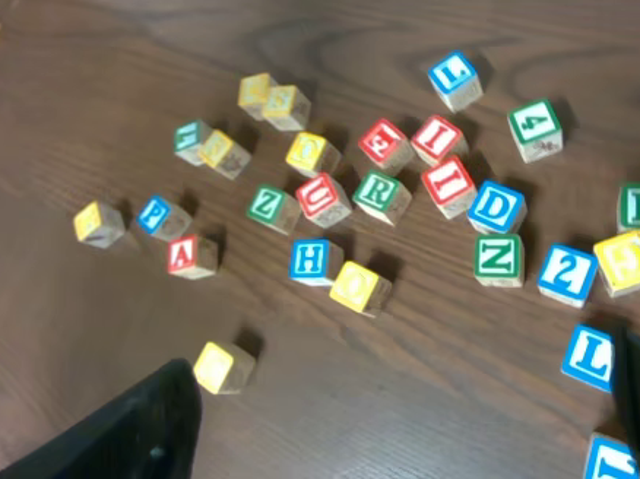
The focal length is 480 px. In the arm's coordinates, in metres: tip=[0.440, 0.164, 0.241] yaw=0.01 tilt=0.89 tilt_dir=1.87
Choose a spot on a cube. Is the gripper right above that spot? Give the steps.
Cube: pixel (631, 269)
Going straight down, the gripper lands at: (514, 411)
Error right in the picture ≈ 0.080 m
Error up in the picture ≈ 0.077 m
Picture right, in the arm's axes = (cos(yaw), sin(yaw)) = (cos(0.01), sin(0.01)) = (1.000, 0.010)
Picture up, in the arm's axes = (-sin(yaw), cos(yaw)) = (-0.010, 1.000)
Move = error right × picture right + error up × picture up = 0.080 × (1.000, 0.010) + 0.077 × (-0.010, 1.000) = (0.079, 0.078) m
Target = tip + move = (0.440, 0.164) + (0.079, 0.078) = (0.519, 0.242) m
Distance to move = √(0.079² + 0.078²) = 0.111 m
Lined up (within 0.02 m)? 0.111 ≥ 0.02, so no
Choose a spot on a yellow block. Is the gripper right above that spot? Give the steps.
Yellow block: pixel (355, 282)
Going straight down, the gripper lands at: (514, 411)
Error right in the picture ≈ -0.100 m
Error up in the picture ≈ 0.085 m
Picture right, in the arm's axes = (cos(yaw), sin(yaw)) = (cos(0.01), sin(0.01)) = (1.000, 0.010)
Picture up, in the arm's axes = (-sin(yaw), cos(yaw)) = (-0.010, 1.000)
Move = error right × picture right + error up × picture up = -0.100 × (1.000, 0.010) + 0.085 × (-0.010, 1.000) = (-0.101, 0.084) m
Target = tip + move = (0.440, 0.164) + (-0.101, 0.084) = (0.339, 0.248) m
Distance to move = √((-0.101)² + 0.084²) = 0.131 m
Lined up (within 0.02 m)? 0.131 ≥ 0.02, so no
